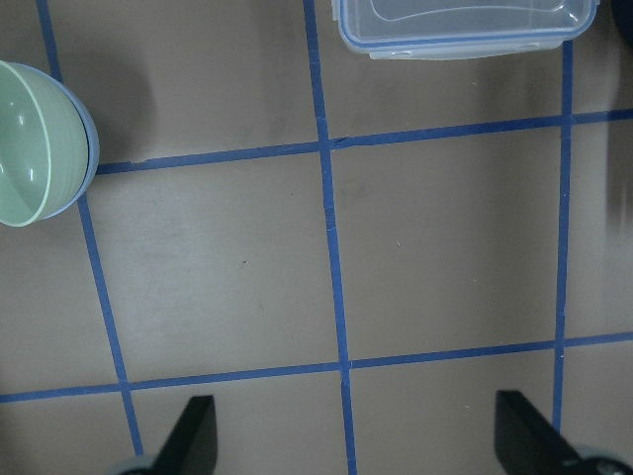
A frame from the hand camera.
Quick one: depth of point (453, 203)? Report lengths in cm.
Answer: ~46.4 centimeters
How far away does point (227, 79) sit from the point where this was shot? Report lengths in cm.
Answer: ~43.4 centimeters
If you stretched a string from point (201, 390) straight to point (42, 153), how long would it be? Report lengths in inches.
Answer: ~11.5 inches
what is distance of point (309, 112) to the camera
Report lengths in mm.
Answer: ~442 millimeters
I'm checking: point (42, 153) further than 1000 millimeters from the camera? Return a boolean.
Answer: false
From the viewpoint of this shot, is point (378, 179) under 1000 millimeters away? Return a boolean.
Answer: true
